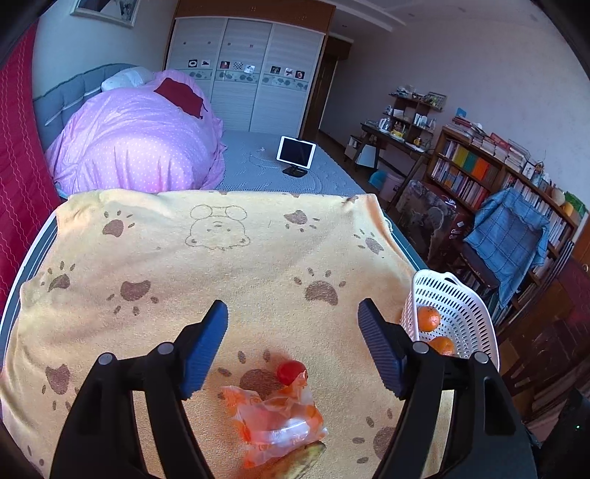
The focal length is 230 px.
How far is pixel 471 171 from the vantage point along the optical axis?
1542 mm

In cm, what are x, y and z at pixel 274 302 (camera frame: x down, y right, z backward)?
(7.2, -2.2, -26.8)

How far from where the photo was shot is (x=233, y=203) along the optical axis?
1.293ft

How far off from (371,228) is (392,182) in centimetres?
238.4

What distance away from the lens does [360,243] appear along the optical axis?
39.3 cm

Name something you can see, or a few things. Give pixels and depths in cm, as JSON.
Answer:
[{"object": "pink quilt", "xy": [140, 144], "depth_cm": 67.7}, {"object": "tablet", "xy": [296, 151], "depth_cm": 138.0}, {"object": "small red fruit", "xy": [290, 371], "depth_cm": 19.3}, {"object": "orange plastic bag", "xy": [275, 416], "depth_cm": 13.6}, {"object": "white wardrobe", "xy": [243, 74], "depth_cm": 269.6}, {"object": "white basket", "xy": [467, 313], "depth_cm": 27.4}]

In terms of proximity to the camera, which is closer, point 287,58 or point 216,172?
point 216,172

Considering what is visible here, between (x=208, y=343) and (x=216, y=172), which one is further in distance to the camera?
(x=216, y=172)

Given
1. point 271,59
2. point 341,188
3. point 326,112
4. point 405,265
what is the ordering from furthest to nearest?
point 326,112, point 271,59, point 341,188, point 405,265

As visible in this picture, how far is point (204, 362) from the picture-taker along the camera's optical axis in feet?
0.247

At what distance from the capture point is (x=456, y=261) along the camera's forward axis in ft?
4.362

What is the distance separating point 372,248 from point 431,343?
0.203 m

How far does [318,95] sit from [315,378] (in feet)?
19.134

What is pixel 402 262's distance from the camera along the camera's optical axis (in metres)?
0.395

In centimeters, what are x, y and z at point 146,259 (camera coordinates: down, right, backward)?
(2.3, -20.2, -26.5)

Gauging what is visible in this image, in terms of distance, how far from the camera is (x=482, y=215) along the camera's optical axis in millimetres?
1256

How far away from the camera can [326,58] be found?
13.369ft

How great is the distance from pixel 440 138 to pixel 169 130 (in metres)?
2.337
